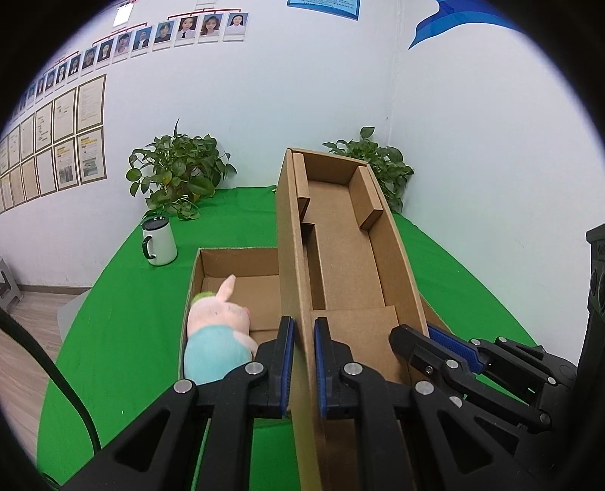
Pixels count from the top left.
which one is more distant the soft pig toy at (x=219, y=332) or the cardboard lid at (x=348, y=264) soft pig toy
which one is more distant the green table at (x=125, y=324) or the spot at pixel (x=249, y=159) spot at pixel (x=249, y=159)
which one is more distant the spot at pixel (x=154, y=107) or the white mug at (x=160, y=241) spot at pixel (x=154, y=107)
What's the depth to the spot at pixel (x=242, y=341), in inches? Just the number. 11.2
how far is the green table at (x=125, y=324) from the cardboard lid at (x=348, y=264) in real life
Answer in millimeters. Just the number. 471
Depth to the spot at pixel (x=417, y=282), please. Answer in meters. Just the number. 0.618
